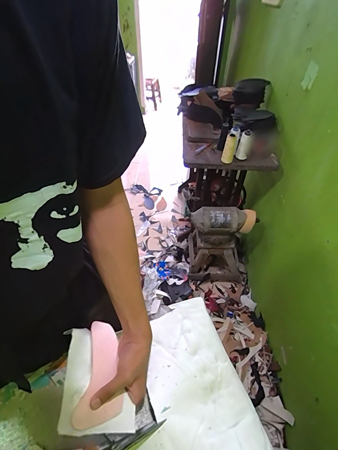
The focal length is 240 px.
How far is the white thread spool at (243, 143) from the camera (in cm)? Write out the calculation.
Edges: (249, 130), (240, 160)
Actual size ≈ 12.8 cm
Size in pixels = sqrt((249 - 240)^2 + (160 - 130)^2) = 31 px
Distance = focal length * actual size / size in pixels = 240 * 12.8 / 31 = 99.1 cm
